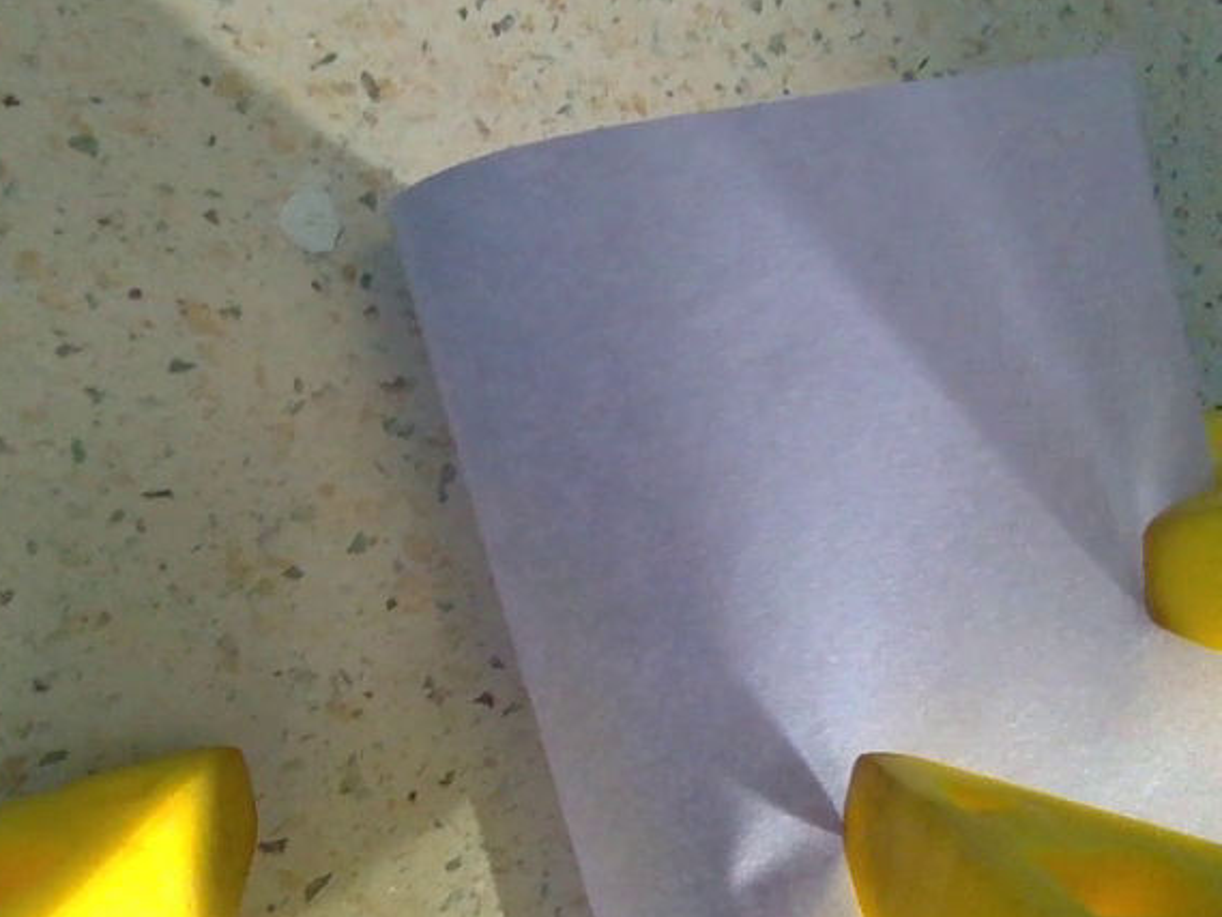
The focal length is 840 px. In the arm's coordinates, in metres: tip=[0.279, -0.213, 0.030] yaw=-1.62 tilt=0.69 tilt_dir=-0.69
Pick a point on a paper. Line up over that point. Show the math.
Paper: at (819, 379)
Where the gripper would land: (482, 757)
Gap right in the image ≈ 0.028 m
Gap up in the image ≈ 0.046 m
Image right, in the arm's axes = (cos(yaw), sin(yaw)) = (cos(-1.62), sin(-1.62)) = (-0.049, -0.999)
Image up, in the arm's axes = (-sin(yaw), cos(yaw)) = (0.999, -0.049)
Move = gap right × image right + gap up × image up = 0.028 × (-0.049, -0.999) + 0.046 × (0.999, -0.049) = (0.045, -0.030) m
Goal = tip + move = (0.279, -0.213) + (0.045, -0.030) = (0.324, -0.243) m
Distance to move = √(0.045² + (-0.030)²) = 0.054 m
Lined up to begin with (within 0.02 m)? 0.054 ≥ 0.02, so no
